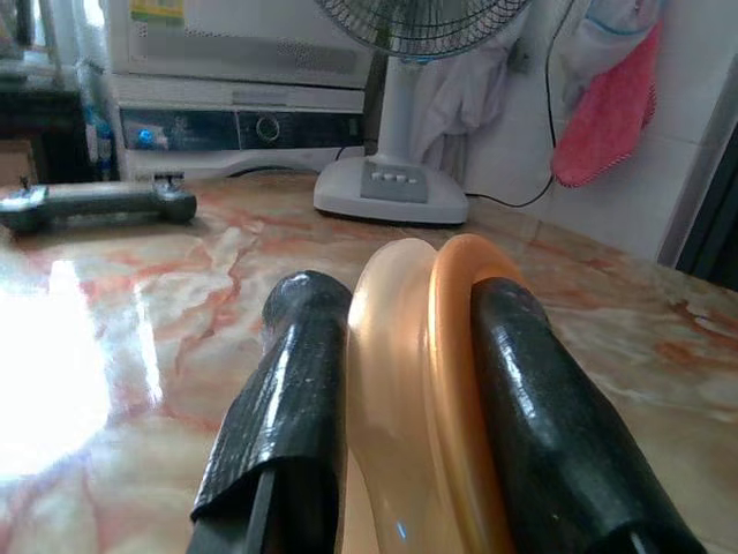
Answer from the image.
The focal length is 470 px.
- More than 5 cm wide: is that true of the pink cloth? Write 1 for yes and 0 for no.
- 1
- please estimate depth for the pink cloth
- 77.5 cm
